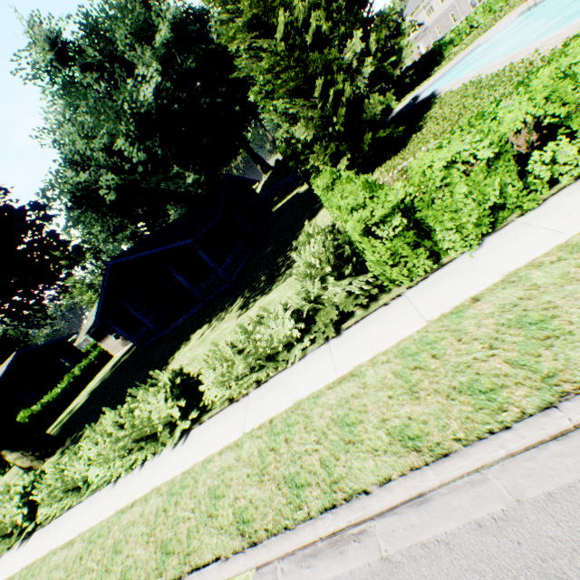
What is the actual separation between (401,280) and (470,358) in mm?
2259

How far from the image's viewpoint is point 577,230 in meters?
4.05

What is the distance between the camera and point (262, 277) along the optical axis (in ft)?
47.2

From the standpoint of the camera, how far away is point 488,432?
294 cm

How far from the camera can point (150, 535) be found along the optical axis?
5230mm

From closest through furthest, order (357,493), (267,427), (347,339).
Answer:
(357,493) → (267,427) → (347,339)

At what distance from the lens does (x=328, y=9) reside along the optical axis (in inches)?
1184

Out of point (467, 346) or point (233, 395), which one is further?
point (233, 395)

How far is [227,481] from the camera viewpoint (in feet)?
16.3

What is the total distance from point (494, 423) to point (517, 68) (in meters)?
15.6

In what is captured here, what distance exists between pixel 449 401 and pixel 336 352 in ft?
7.83

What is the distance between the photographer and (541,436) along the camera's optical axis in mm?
2689

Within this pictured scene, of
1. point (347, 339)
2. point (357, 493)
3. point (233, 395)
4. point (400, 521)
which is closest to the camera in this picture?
point (400, 521)

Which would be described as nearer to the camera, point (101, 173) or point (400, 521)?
point (400, 521)

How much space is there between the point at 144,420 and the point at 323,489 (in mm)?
5326

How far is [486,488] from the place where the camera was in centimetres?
273

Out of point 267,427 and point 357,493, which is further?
point 267,427

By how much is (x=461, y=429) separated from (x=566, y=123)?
16.4 ft

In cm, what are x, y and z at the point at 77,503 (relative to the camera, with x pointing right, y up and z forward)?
(-621, -624, 848)

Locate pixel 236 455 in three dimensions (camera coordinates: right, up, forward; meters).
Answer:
(-0.97, -3.02, 5.30)

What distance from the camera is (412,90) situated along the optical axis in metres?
32.6

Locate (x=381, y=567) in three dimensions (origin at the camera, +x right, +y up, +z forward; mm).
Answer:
(880, -2684, 2803)

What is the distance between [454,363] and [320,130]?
1272cm
